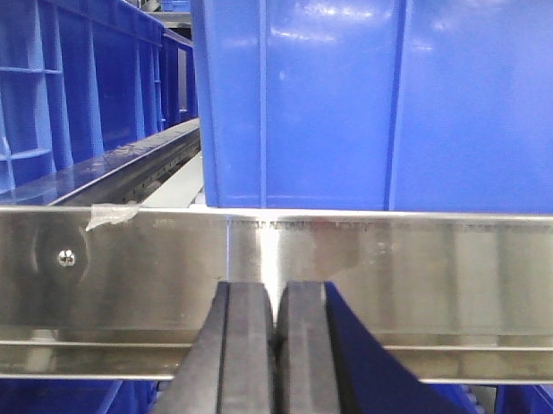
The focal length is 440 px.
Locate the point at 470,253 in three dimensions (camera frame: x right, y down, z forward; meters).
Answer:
(0.100, 0.024, 0.231)

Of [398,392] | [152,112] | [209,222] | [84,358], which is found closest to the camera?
[398,392]

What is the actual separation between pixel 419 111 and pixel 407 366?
0.15m

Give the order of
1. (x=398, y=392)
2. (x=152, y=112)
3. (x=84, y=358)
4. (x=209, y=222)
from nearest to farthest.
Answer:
1. (x=398, y=392)
2. (x=209, y=222)
3. (x=84, y=358)
4. (x=152, y=112)

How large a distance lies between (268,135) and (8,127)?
16.5 cm

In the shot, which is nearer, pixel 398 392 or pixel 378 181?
pixel 398 392

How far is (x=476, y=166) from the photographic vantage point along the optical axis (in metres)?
0.25

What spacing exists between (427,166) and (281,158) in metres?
0.08

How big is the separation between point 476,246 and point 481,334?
56 mm

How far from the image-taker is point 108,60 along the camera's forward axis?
437mm

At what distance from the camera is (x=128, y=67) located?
499mm

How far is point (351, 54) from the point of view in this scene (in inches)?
8.96

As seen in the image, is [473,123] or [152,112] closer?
[473,123]

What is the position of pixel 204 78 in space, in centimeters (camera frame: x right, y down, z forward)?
(-3.8, -6.8, 23.2)

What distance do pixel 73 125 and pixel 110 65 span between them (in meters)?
0.12

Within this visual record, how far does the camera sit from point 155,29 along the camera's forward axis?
0.61 metres

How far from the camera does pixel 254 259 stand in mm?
233

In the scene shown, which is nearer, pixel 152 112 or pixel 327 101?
pixel 327 101

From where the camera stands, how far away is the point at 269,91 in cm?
23.2

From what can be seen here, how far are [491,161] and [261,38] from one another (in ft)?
0.47

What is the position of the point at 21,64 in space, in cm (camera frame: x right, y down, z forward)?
(-16.2, -9.0, 28.1)

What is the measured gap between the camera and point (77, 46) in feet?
1.18

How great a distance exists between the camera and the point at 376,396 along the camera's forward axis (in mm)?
72
